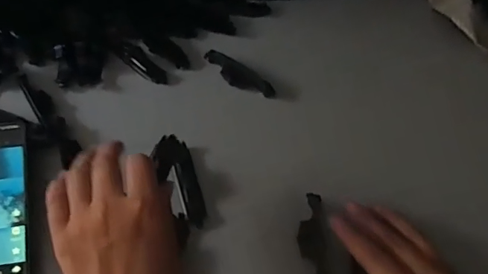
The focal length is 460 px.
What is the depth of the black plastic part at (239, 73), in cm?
46.7
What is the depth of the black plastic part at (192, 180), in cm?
40.1
